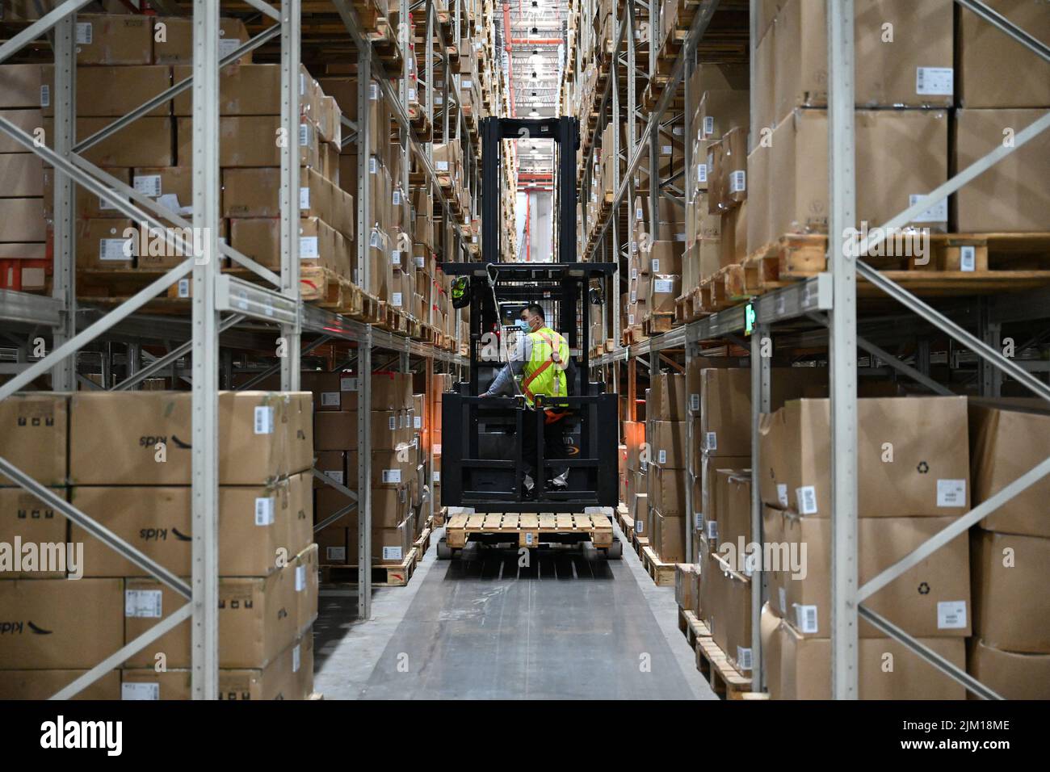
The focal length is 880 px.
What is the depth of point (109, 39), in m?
4.242
